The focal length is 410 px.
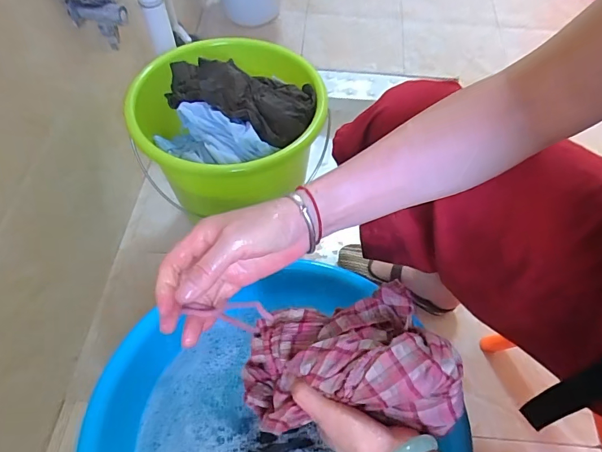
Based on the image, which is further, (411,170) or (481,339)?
(481,339)

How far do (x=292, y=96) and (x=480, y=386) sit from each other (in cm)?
59.6

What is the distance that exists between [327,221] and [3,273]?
0.474 m

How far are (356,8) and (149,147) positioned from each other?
3.255 ft

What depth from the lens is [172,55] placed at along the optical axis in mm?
721

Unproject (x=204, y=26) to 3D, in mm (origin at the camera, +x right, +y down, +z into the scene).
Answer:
(-301, -620, 1334)

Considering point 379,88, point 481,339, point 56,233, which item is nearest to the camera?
point 56,233

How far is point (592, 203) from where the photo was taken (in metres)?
0.385

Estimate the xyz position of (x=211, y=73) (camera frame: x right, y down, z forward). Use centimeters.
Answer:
(-14.2, -24.1, 67.2)

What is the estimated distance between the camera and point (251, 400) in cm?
38.7

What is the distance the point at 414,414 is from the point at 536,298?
0.728 ft

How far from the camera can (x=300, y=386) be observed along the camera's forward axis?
0.352 m

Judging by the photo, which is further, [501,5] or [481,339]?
[501,5]

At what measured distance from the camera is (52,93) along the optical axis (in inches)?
25.16

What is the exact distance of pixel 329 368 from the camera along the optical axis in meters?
0.333

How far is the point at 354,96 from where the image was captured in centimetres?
113.4

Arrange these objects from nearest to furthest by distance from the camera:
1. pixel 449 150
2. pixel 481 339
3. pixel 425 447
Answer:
pixel 425 447
pixel 449 150
pixel 481 339

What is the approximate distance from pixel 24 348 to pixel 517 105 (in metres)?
0.680

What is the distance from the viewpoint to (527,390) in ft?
2.250

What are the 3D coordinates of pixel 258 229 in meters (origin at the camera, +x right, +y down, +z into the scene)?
(-0.032, 0.004, 0.316)

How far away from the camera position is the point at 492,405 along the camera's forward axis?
0.683 meters

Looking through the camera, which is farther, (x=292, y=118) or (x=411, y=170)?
(x=292, y=118)

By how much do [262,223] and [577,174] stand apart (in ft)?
1.004
